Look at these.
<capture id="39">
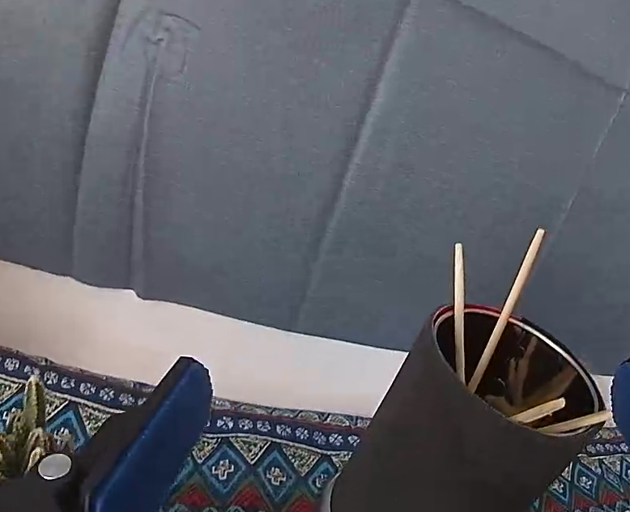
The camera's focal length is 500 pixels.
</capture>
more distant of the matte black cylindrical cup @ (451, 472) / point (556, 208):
Point (556, 208).
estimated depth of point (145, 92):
13 in.
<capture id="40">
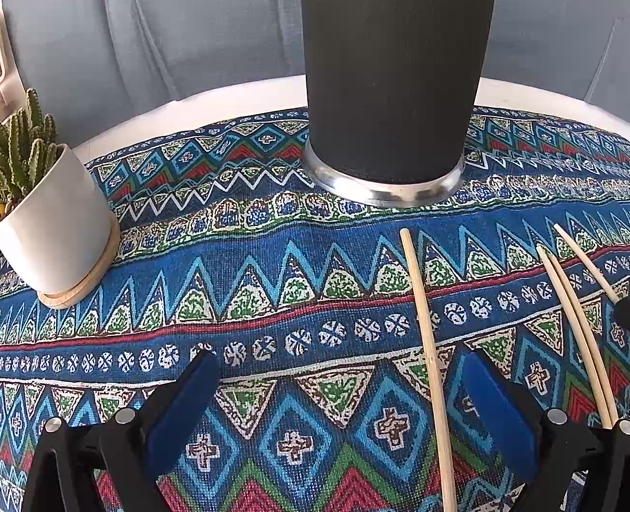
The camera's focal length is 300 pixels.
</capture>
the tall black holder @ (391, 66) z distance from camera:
4 in.
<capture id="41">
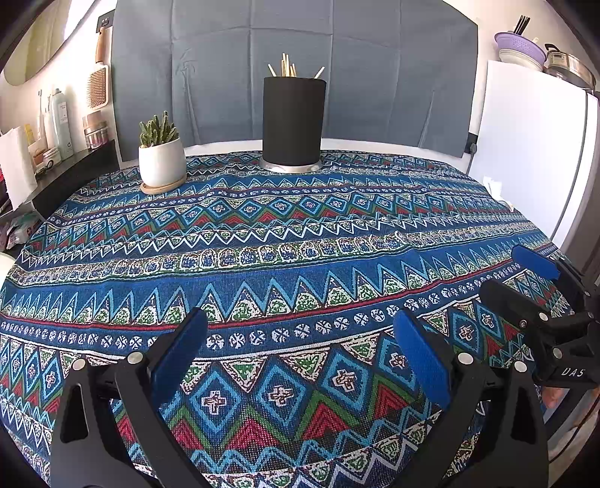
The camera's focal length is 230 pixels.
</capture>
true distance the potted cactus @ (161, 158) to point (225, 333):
11 in.
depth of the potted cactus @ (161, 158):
11 in.
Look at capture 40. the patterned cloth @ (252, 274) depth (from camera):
6 in.
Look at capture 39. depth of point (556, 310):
18 in.
